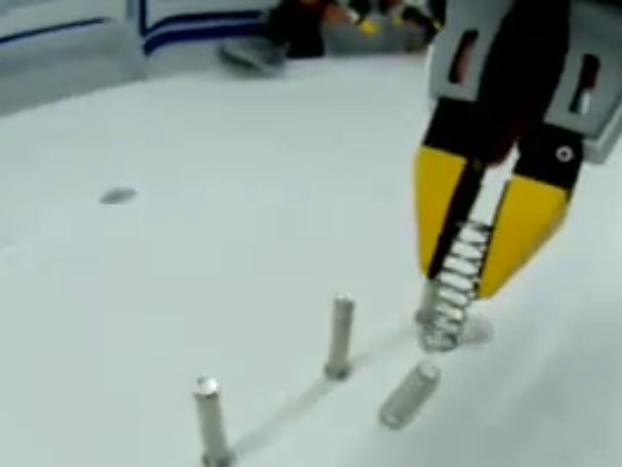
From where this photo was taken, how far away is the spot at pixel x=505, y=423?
Approx. 26 cm.

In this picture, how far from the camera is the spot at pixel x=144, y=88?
Approx. 101 cm.

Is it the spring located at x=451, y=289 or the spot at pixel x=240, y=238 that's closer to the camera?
The spring located at x=451, y=289.

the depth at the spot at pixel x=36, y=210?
Approx. 48 cm.

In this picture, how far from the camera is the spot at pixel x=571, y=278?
Approx. 41 cm.

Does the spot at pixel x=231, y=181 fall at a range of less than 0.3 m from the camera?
Nope.

